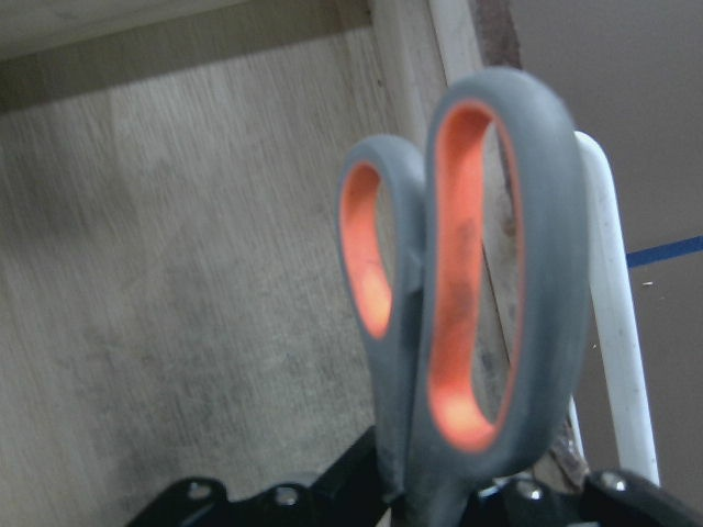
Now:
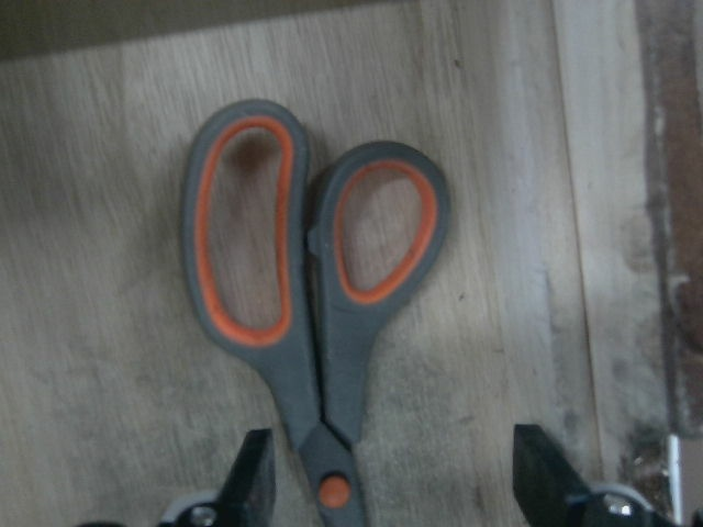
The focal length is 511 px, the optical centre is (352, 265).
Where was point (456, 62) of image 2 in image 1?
[379, 81]
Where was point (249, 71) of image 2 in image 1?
[213, 103]
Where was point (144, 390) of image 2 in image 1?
[148, 368]
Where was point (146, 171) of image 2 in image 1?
[136, 190]
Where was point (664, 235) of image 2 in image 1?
[517, 206]
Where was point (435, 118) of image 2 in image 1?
[367, 128]
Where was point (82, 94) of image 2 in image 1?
[80, 132]
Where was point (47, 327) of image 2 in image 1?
[66, 322]
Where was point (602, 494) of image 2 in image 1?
on the gripper
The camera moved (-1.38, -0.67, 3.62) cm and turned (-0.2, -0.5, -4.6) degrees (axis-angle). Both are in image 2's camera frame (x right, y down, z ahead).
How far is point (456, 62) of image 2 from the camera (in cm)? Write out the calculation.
Same point in image 1: (379, 81)
Lens distortion: small
Corrected for the turn = (379, 81) rotated by (0.2, 0.5, 4.6) degrees = (398, 82)
Parallax in x = 398 − 456 = -58 px
Pixels from centre = 398 − 352 = 46 px
Depth = (focal length × move right − pixels from centre × move ahead) / parallax = (511 × (-1.38) − 46 × 3.62) / (-58) = (-705.18 − 166.52) / (-58) = -871.7 / (-58) = 15.0 cm
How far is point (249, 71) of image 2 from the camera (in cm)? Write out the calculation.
Same point in image 1: (213, 103)
Lens distortion: small
Corrected for the turn = (213, 103) rotated by (0.2, 0.5, 4.6) degrees = (231, 91)
Parallax in y = 91 − 71 = 20 px
Pixels from centre = 91 − 265 = -174 px
Depth = (focal length × move down − pixels from centre × move ahead) / parallax = (511 × (-0.67) − (-174) × 3.62) / 20 = (-342.37 − (-629.88)) / 20 = 287.51 / 20 = 14.4 cm
